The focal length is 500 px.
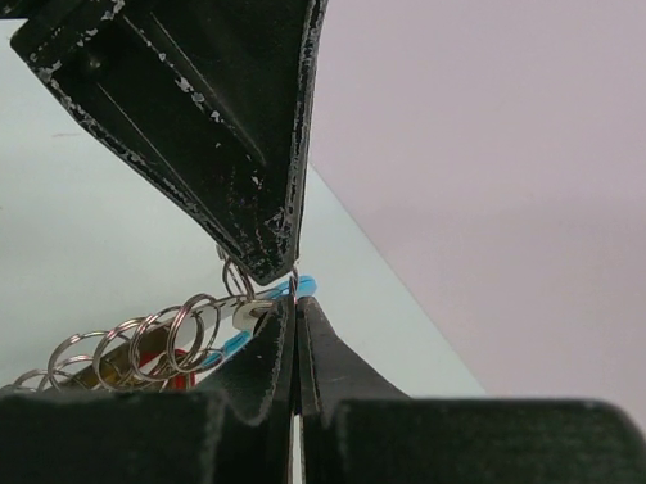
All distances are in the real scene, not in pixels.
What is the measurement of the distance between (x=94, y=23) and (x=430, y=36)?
0.631 metres

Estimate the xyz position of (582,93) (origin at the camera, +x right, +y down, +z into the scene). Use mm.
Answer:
(301, -173, 595)

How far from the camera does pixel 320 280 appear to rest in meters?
0.637

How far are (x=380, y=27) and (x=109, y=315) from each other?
0.522 m

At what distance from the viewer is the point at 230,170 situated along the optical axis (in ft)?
0.425

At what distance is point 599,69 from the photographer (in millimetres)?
582

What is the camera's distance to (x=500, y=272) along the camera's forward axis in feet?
2.249

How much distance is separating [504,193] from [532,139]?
0.244 feet

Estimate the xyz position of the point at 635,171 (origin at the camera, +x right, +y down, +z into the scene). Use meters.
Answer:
(0.356, -0.081, 0.586)

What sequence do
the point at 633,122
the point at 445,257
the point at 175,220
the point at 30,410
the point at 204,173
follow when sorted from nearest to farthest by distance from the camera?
the point at 30,410 < the point at 204,173 < the point at 175,220 < the point at 633,122 < the point at 445,257

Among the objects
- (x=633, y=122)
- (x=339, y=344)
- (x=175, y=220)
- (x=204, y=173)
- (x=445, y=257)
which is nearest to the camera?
(x=339, y=344)

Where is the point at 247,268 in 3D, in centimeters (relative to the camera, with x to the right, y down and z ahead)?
(-2.3, 0.8, 14.9)

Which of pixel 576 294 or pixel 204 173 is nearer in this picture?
pixel 204 173

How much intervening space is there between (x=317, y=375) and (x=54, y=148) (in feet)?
1.588

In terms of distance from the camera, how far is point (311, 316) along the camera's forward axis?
121 mm

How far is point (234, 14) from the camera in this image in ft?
0.366

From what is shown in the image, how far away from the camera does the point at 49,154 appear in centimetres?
46.9

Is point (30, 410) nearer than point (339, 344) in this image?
Yes

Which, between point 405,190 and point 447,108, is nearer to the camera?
point 447,108

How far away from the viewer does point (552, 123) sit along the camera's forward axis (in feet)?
2.023

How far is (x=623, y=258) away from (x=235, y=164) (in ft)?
2.018

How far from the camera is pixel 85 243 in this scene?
43.5cm

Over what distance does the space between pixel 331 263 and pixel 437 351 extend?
0.199 metres
